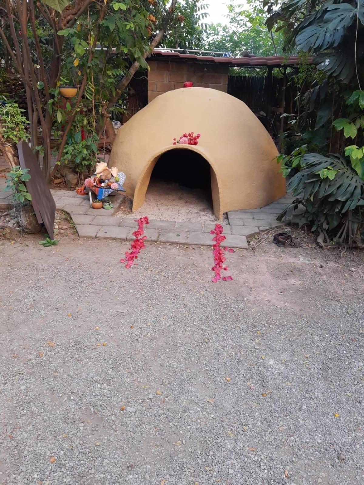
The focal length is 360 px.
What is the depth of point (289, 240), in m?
4.355
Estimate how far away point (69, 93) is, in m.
4.863
